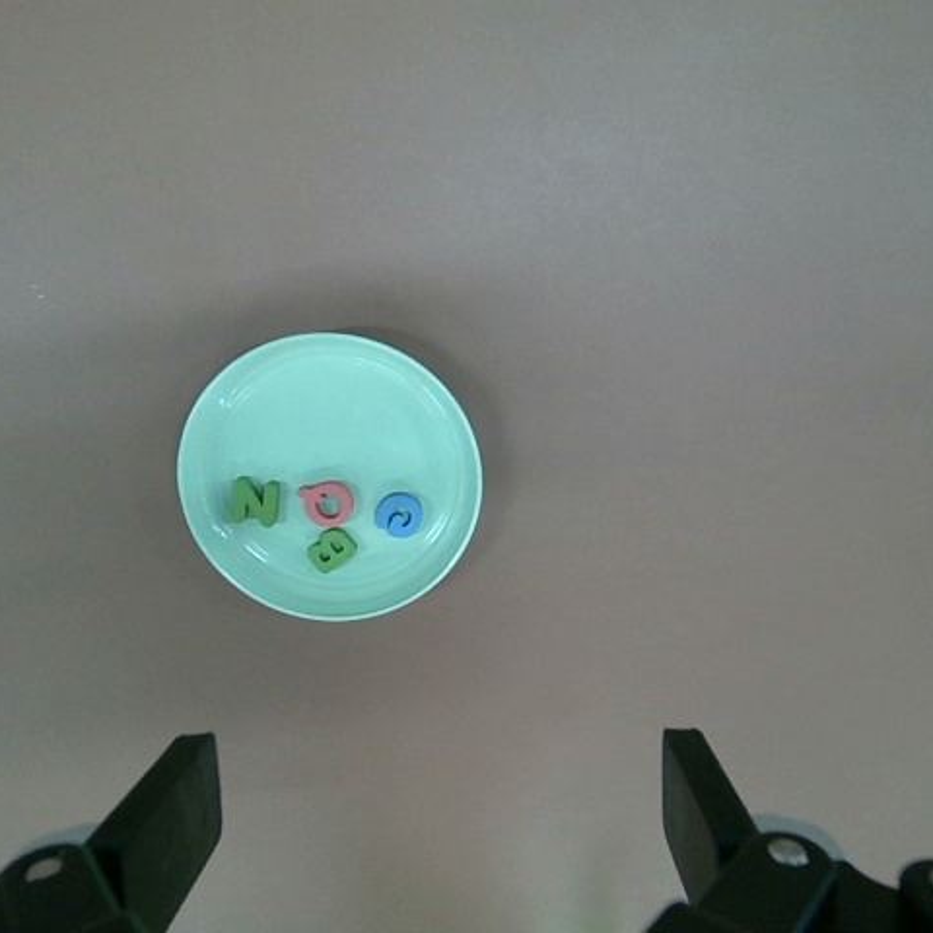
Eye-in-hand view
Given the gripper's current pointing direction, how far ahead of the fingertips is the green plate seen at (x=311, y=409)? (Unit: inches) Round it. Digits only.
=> 14
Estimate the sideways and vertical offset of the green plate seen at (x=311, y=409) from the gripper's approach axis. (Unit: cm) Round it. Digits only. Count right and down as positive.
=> -10, -6
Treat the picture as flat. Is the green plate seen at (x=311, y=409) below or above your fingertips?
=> above
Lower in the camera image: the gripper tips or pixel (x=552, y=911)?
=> pixel (x=552, y=911)
